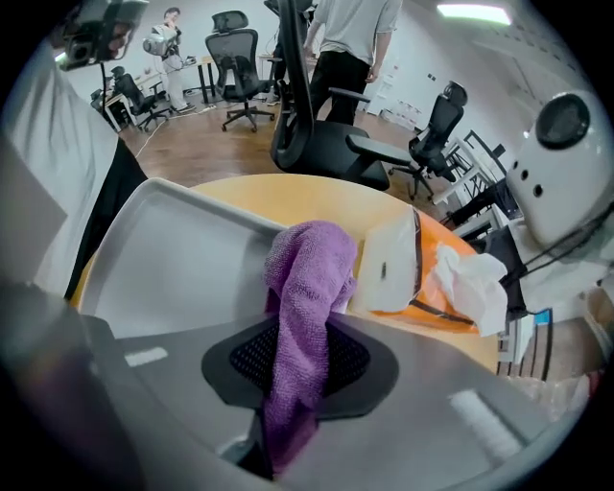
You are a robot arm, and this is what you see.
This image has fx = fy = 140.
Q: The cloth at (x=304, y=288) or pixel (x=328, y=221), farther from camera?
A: pixel (x=328, y=221)
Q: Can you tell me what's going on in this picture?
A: A gripper holds a purple towel over a round table with a tray and a tissue pack, in an office-like room with black chairs, people and robot-like machines.
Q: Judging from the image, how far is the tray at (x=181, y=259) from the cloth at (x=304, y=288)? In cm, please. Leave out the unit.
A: 12.5
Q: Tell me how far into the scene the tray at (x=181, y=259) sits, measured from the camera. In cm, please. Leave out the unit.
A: 11.7
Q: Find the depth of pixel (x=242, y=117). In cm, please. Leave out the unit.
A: 141.3
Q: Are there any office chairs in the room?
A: Yes, there are several black office chairs.
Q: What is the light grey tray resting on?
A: A round, yellowish table
